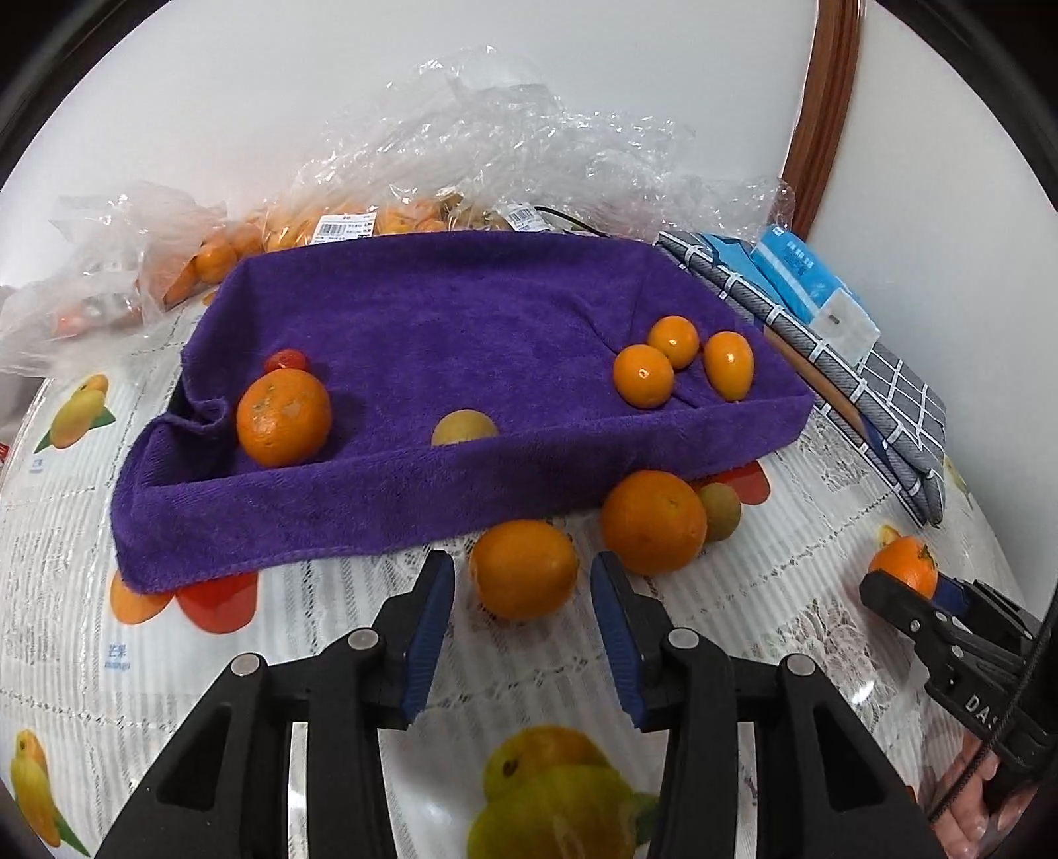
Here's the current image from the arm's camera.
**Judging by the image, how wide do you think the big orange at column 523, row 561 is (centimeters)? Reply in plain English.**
3.2 centimeters

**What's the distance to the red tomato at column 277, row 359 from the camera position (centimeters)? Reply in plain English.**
16.2 centimeters or so.

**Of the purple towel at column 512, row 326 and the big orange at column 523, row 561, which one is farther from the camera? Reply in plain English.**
The purple towel, by depth.

